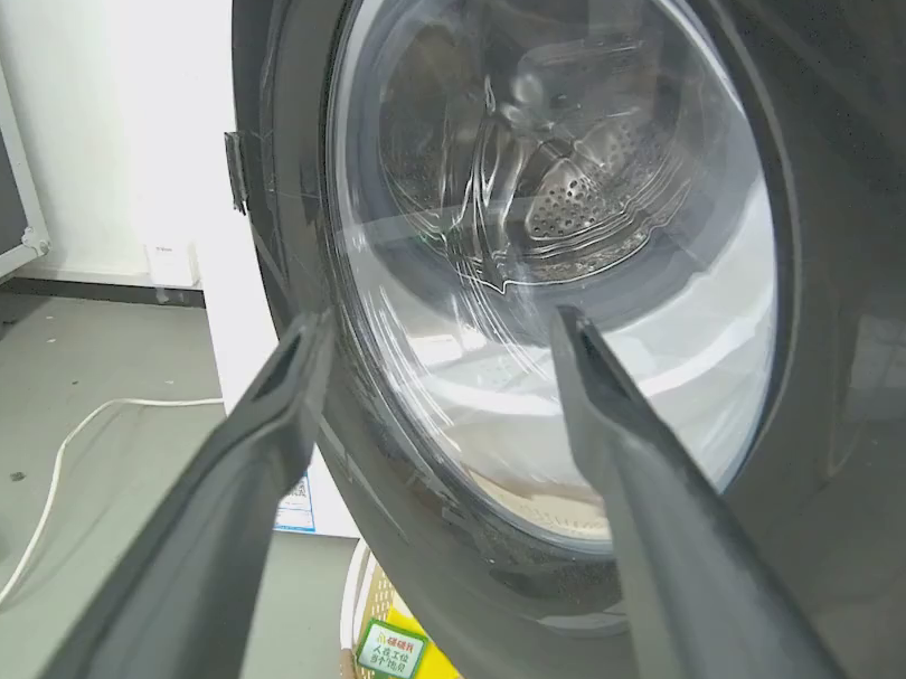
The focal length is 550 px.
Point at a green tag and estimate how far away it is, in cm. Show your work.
Location: (392, 651)
Edges: (364, 640), (418, 662)
Size in the image = sqrt((418 - 364)^2 + (662 - 640)^2) = 58 px
Actual size ≈ 4.7 cm
Distance from the camera = focal length * actual size / size in the image = 550 * 4.7 / 58 = 44.6 cm
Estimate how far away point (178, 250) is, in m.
1.094
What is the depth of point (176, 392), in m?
0.918
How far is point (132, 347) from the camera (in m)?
1.030
